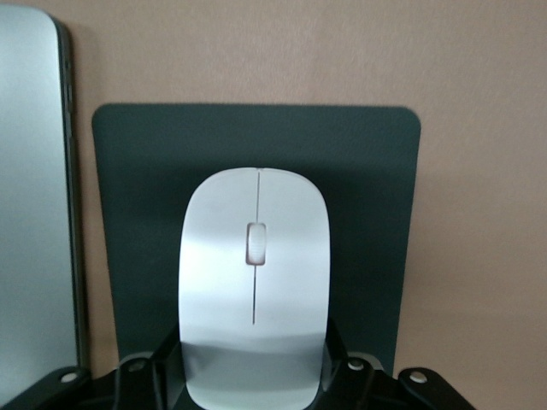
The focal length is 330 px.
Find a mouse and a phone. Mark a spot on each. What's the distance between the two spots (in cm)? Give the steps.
Mouse: at (255, 260), depth ≈ 12.2 cm
Phone: at (43, 302), depth ≈ 17.7 cm
Offset across the image ≈ 12.2 cm
Depth offset = 17.7 − 12.2 = 5.5 cm
Distance = √(offset across the image² + depth offset²) = √(12.2² + 5.5²) = 13.4 cm
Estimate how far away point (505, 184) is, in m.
0.168
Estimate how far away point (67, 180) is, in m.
0.162
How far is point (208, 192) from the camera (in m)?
0.124
